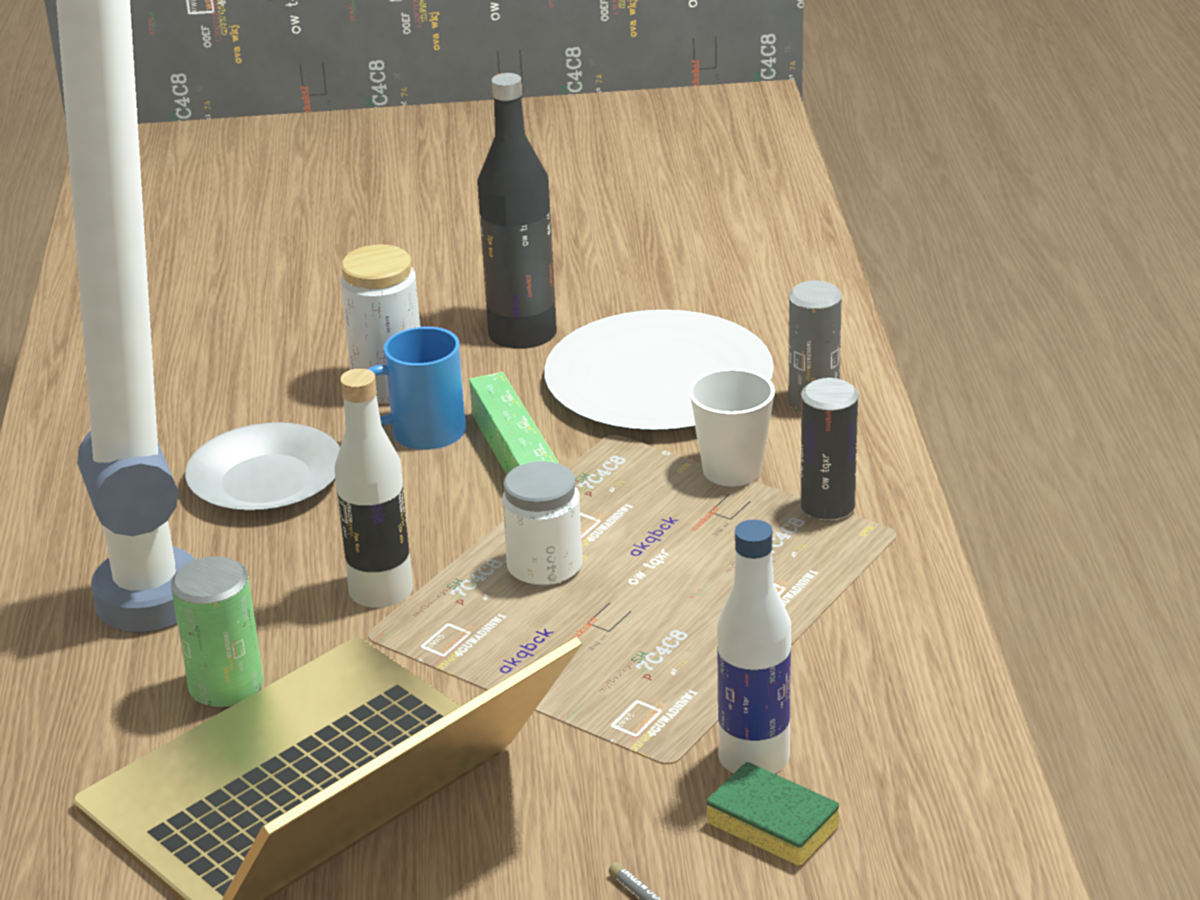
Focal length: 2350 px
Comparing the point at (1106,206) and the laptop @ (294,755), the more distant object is the point at (1106,206).
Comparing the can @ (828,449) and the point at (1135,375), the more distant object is the point at (1135,375).
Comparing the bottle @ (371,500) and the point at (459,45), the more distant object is the point at (459,45).
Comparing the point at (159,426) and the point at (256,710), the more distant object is the point at (159,426).
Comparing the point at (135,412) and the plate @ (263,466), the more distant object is the plate @ (263,466).
